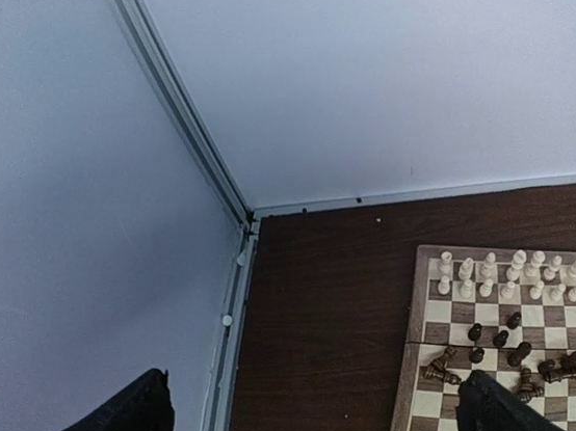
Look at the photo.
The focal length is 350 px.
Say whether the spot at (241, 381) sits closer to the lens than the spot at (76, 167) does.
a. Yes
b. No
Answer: b.
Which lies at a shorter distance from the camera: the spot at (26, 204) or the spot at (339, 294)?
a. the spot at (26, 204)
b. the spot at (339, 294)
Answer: a.
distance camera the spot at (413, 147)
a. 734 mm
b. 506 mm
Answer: b.
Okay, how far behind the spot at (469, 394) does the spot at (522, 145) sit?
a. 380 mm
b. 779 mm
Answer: a.
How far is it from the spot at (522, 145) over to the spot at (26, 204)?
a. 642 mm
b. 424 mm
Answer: a.
